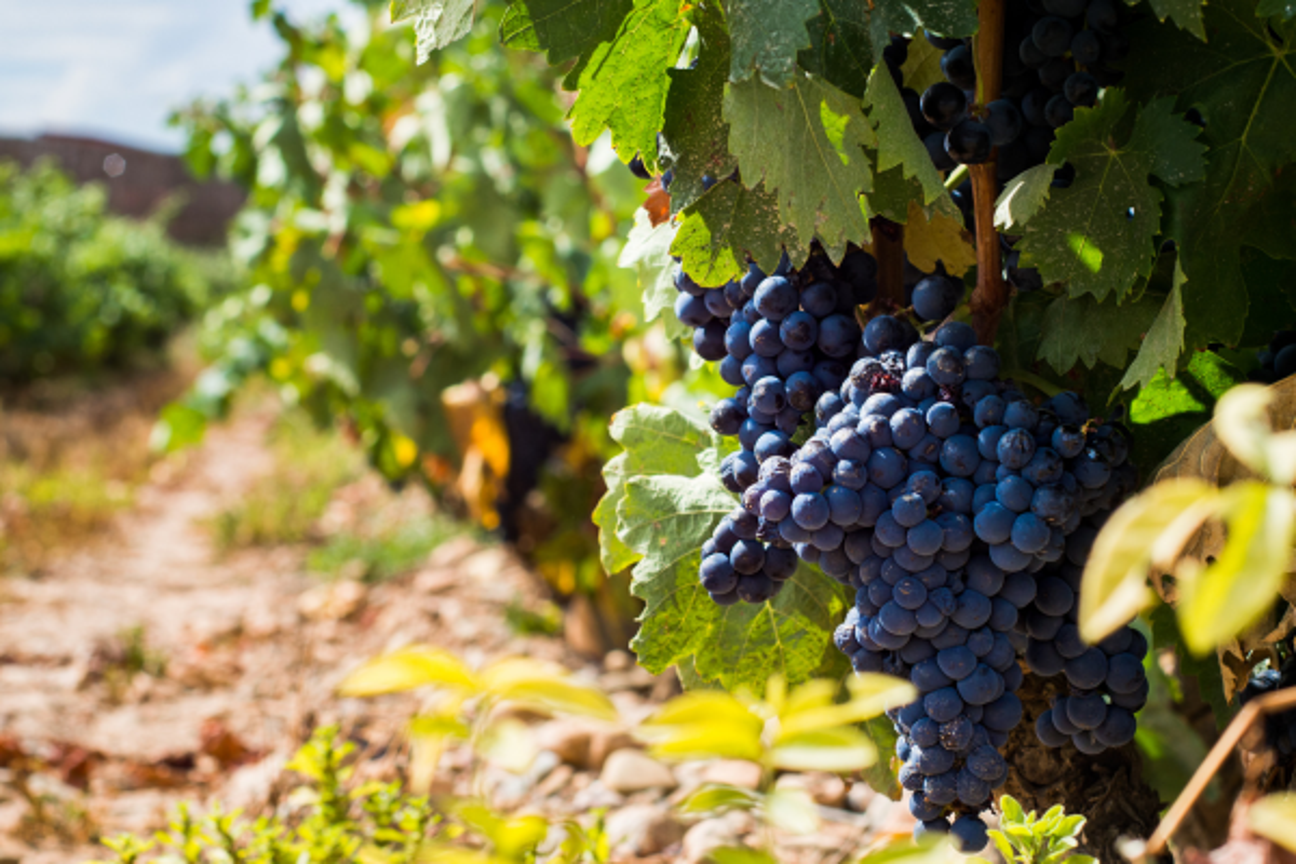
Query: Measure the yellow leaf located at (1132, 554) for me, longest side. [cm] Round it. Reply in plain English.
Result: Somewhere around 5 cm.
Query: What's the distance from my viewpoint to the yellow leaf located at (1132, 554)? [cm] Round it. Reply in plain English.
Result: Around 37 cm.
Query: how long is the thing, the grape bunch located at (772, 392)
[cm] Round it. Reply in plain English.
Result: Probably 15 cm.
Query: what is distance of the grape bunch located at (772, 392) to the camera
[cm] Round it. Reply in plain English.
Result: Around 61 cm.
